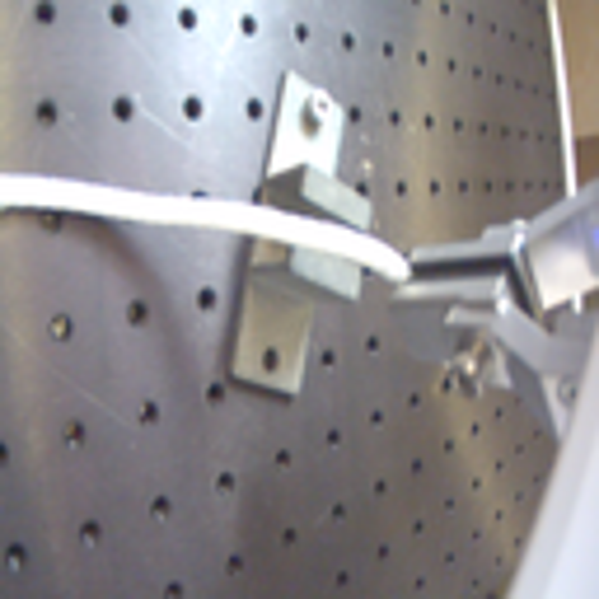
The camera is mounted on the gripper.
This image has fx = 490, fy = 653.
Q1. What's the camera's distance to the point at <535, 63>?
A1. ~30.2 cm

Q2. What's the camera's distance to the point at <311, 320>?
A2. ~18.3 cm

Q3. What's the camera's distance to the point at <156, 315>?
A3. ~15.1 cm

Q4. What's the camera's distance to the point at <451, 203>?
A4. ~24.0 cm

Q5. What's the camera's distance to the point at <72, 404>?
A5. ~13.5 cm

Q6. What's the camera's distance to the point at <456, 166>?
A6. ~24.2 cm

